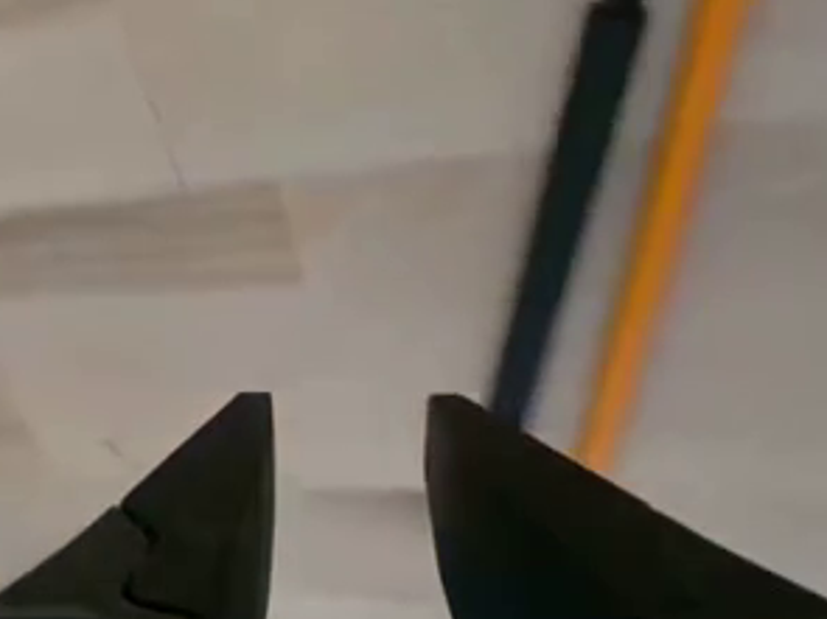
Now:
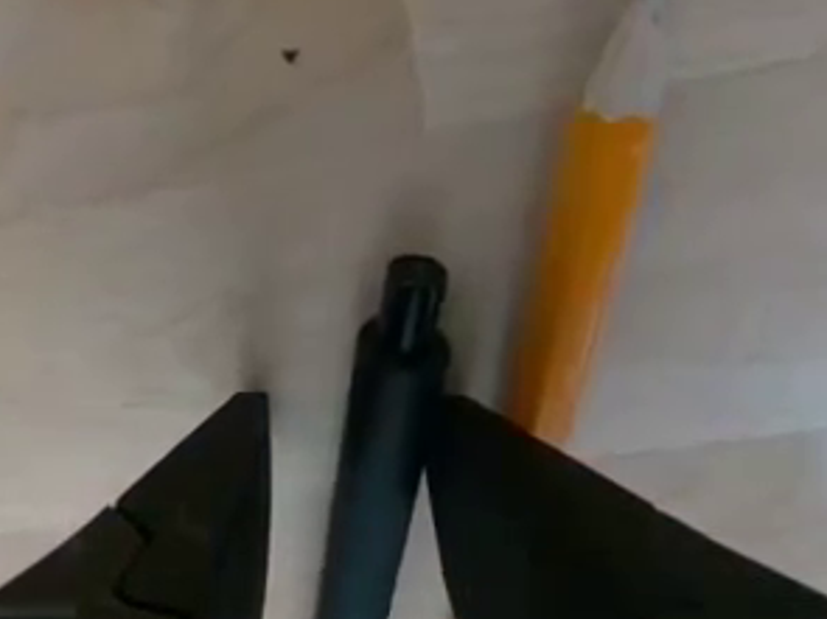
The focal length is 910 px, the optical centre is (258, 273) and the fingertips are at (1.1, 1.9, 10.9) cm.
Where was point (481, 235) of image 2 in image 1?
out of view
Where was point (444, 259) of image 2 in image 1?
out of view
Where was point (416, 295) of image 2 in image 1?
out of view
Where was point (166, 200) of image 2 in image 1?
out of view
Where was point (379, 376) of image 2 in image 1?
[601, 36]
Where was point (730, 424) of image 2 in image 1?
out of view
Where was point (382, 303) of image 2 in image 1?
out of view
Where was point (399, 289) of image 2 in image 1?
out of view
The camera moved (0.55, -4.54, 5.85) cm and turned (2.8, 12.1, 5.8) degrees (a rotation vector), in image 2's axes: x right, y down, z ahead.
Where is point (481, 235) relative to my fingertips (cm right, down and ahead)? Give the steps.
Same point in image 1: out of view, so can't triangulate
Depth ≈ 9.0 cm
Right of the camera = (x − centre x) × depth / focal length = (481 − 258) × 9.0 / 910 = 2.2 cm
Down from the camera = (y − centre y) × depth / focal length = (235 − 273) × 9.0 / 910 = -0.4 cm
From the fingertips = (right, down, depth) − fingertips = (2.2, -0.4, 9.0) − (1.1, 1.9, 10.9) = (1.1, -2.3, -1.9) cm
Would closing now pinch that exact spot? no
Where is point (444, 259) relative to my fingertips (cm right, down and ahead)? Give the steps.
Same point in image 1: out of view, so can't triangulate
Depth ≈ 9.2 cm
Right of the camera = (x − centre x) × depth / focal length = (444 − 258) × 9.2 / 910 = 1.9 cm
Down from the camera = (y − centre y) × depth / focal length = (259 − 273) × 9.2 / 910 = -0.1 cm
From the fingertips = (right, down, depth) − fingertips = (1.9, -0.1, 9.2) − (1.1, 1.9, 10.9) = (0.8, -2.0, -1.7) cm
Would closing now pinch that exact spot? no
